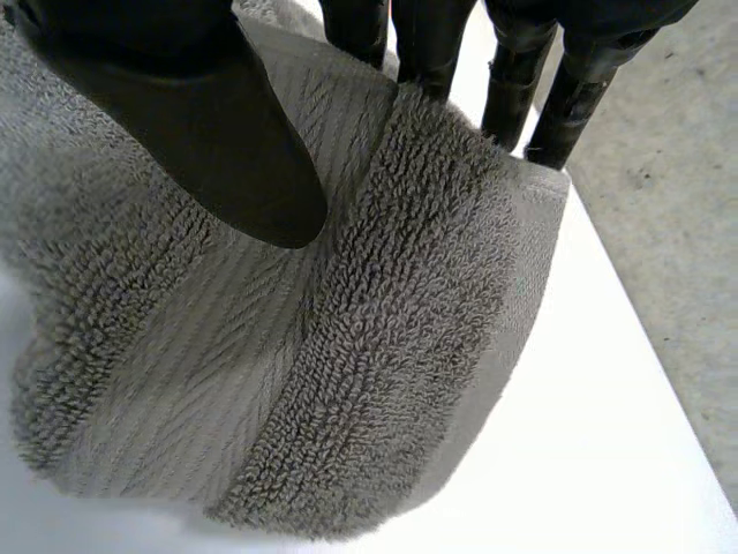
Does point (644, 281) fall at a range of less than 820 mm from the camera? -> yes
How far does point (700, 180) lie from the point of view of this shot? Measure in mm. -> 502
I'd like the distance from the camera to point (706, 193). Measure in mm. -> 500
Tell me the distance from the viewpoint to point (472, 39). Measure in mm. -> 541
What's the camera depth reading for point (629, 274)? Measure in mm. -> 559
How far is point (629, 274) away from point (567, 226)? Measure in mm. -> 114
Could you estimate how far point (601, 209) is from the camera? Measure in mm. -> 573
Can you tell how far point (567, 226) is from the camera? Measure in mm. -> 523
